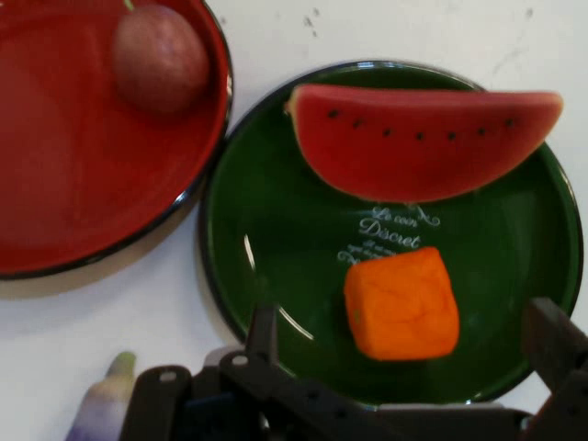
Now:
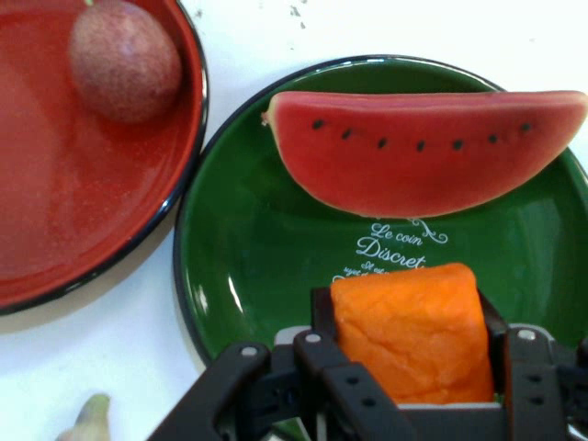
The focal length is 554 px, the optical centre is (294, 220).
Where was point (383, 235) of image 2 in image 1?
[383, 217]
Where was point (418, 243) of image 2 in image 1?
[414, 224]
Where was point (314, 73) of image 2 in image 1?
[326, 74]
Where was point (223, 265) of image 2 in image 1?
[243, 238]
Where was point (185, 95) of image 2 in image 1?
[212, 89]
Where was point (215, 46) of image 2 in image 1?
[236, 49]
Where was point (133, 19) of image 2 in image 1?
[172, 21]
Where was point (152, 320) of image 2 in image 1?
[178, 286]
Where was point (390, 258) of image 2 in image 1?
[389, 237]
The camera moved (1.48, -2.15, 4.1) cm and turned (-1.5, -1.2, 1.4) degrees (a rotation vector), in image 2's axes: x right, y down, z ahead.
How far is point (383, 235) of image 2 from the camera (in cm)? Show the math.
In image 1: (383, 217)
Lens distortion: small
Without the rotation = (383, 217) rotated by (1.5, 1.2, -1.4) degrees = (395, 200)
Parallax in y = 200 − 235 = -35 px
Pixels from centre = 200 − 220 = -20 px
Depth = (focal length × move down − pixels from centre × move ahead) ÷ parallax = (554 × (-2.15) − (-20) × 4.1) ÷ (-35) = (-1191.1 − (-82)) ÷ (-35) = -1109.1 ÷ (-35) = 31.7 cm
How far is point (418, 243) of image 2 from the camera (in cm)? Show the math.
In image 1: (414, 224)
Lens distortion: small
Without the rotation = (414, 224) rotated by (1.5, 1.2, -1.4) degrees = (426, 206)
Parallax in y = 206 − 243 = -37 px
Pixels from centre = 206 − 220 = -14 px
Depth = (focal length × move down − pixels from centre × move ahead) ÷ parallax = (554 × (-2.15) − (-14) × 4.1) ÷ (-37) = (-1191.1 − (-57.4)) ÷ (-37) = -1133.7 ÷ (-37) = 30.6 cm
